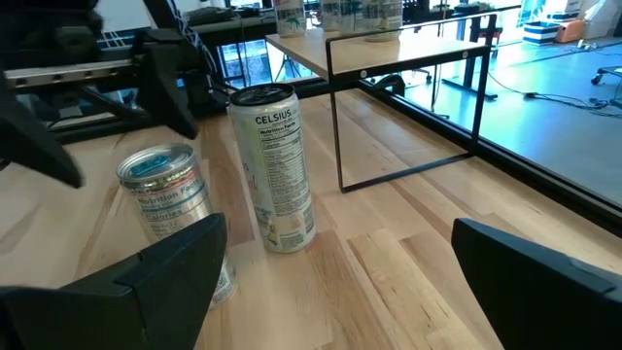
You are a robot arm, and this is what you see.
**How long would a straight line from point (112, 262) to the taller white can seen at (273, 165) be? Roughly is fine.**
about 9 inches

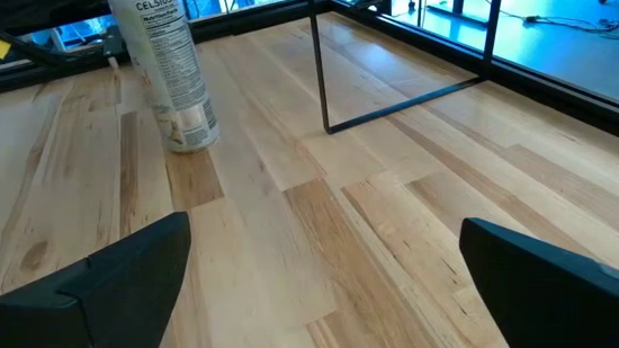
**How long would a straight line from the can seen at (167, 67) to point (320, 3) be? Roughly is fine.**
about 20 inches

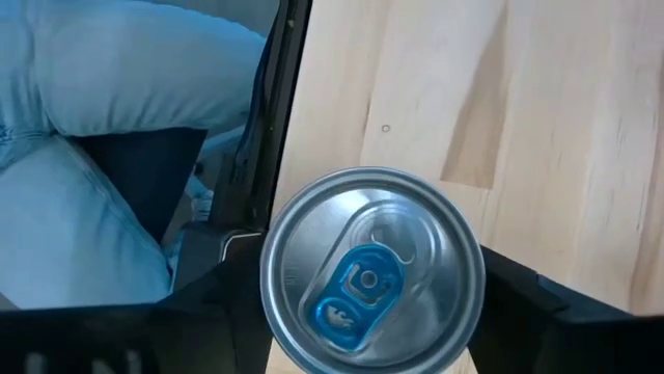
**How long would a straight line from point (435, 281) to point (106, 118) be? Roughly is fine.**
about 26 inches

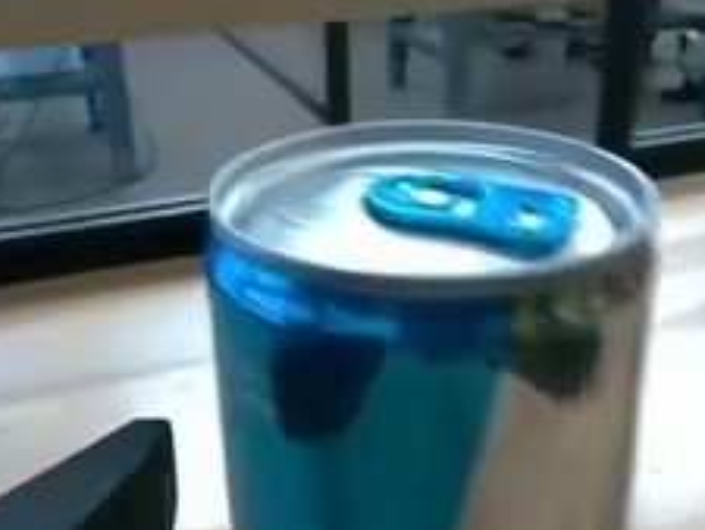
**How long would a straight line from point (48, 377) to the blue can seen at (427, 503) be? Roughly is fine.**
about 11 inches

